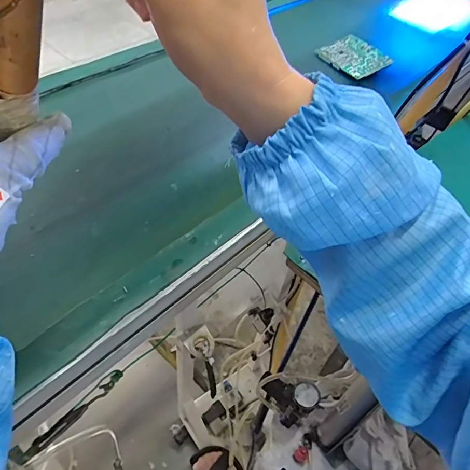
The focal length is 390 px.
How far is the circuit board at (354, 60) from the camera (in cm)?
79.6
